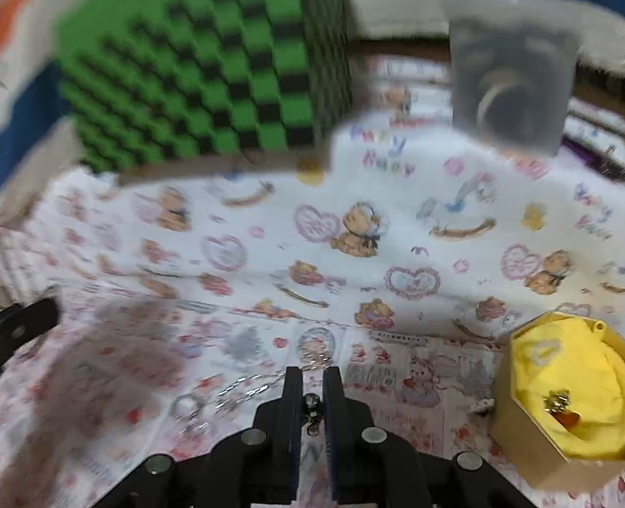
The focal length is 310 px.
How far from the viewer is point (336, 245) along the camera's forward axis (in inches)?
7.68

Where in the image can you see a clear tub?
(511,74)

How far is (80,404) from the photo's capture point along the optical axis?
0.171 metres

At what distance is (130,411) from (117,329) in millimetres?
101

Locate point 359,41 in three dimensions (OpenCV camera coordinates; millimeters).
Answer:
(38, -181, 216)

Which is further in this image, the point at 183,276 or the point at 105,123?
the point at 183,276

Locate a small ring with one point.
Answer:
(186,405)

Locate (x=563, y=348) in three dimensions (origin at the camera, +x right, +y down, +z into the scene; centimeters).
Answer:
(17.0, 5.7, 15.2)

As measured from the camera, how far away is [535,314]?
179 millimetres

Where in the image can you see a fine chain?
(238, 388)

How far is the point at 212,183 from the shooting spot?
19.3 centimetres

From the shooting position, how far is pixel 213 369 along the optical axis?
206 millimetres

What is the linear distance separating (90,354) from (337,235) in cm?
23.8

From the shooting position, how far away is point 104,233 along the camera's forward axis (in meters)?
0.248

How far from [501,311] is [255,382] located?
7.08 inches

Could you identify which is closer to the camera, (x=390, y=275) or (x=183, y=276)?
(x=390, y=275)

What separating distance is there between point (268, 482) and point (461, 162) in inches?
6.43

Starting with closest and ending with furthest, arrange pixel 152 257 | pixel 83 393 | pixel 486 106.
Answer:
pixel 486 106 → pixel 83 393 → pixel 152 257

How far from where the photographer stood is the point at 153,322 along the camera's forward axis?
248mm

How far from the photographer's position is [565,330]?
160 mm
